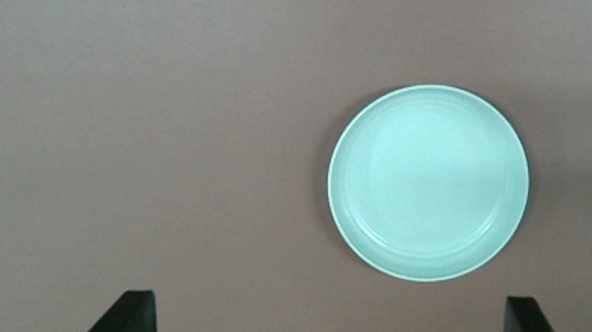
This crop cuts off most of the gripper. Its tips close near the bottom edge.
Query: is it lined up with the pale mint-green round plate seen at <427, 178> within 50mm or not
Reply YES or NO.
Result: NO.
Query: Along the gripper's forward direction, how far do the fingertips have left to the pale mint-green round plate seen at <427, 178> (mm)?
Result: Around 439mm.
